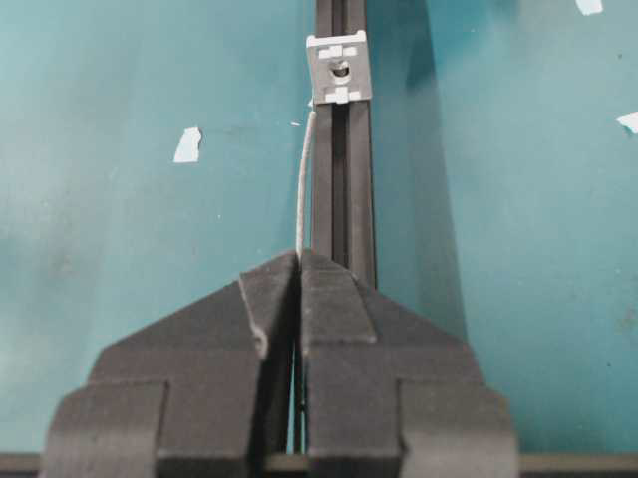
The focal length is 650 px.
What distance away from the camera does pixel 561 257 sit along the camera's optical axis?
22.4 cm

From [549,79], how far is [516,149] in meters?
0.040

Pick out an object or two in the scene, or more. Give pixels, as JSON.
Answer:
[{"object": "wire", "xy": [302, 179]}]

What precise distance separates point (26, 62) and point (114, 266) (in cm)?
13.3

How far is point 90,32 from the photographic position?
31.8 centimetres

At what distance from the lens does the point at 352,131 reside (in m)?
0.217

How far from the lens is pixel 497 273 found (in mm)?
224

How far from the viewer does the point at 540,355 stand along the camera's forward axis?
208 mm

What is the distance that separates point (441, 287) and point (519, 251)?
0.102 ft

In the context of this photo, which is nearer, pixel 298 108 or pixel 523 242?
pixel 523 242

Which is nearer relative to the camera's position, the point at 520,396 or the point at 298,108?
the point at 520,396

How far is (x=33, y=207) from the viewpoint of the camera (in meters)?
0.267

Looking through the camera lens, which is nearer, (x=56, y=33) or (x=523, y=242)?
(x=523, y=242)

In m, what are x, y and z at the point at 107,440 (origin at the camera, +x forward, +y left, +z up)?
(0.067, 0.022, -0.020)

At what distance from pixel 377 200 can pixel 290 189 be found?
34 mm

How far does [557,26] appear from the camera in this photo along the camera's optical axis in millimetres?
280

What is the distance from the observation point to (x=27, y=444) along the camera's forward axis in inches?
8.46

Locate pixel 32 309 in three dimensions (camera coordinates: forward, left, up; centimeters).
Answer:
(24.2, 10.6, -2.3)
